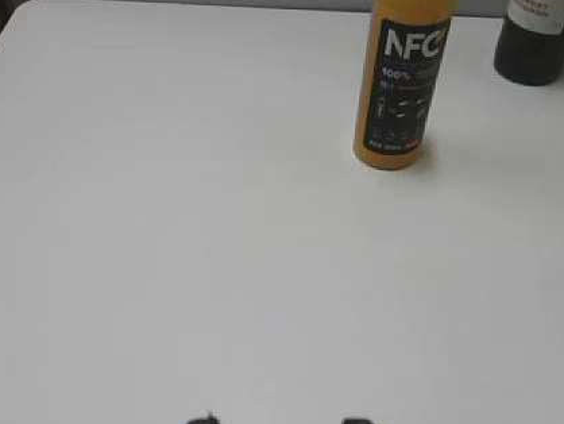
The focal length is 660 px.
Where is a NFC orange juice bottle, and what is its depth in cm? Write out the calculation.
Location: (409, 24)
Edge pixels: (365, 66), (435, 82)
Span in pixels = sqrt((435 - 365)^2 + (82 - 66)^2) = 72 px
True span: about 5.0 cm
Depth = focal length * true span / span in pixels = 660 * 5.0 / 72 = 45.8 cm
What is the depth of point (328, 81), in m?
0.599
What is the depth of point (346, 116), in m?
0.566
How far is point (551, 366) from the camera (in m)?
0.401
